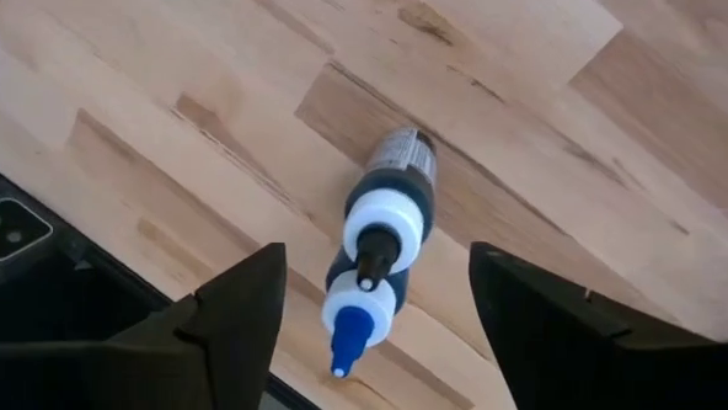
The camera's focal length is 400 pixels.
Fingertips: closer than 5.5 centimetres to the small bottle at pixel (389, 224)? Write 1 for yes and 0 for no.
1

